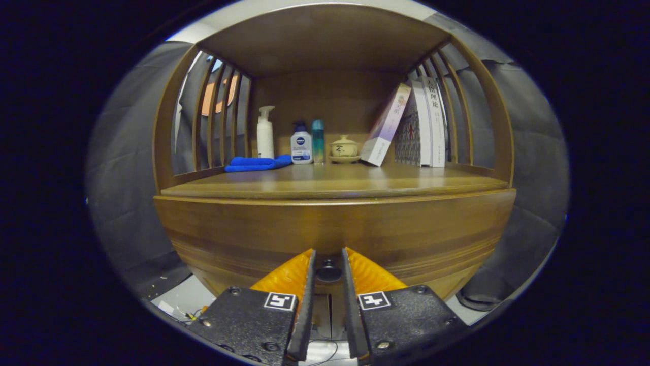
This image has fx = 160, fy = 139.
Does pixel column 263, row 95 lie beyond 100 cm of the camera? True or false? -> false
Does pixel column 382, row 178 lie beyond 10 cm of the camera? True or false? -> true
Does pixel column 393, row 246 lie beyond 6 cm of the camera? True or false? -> true
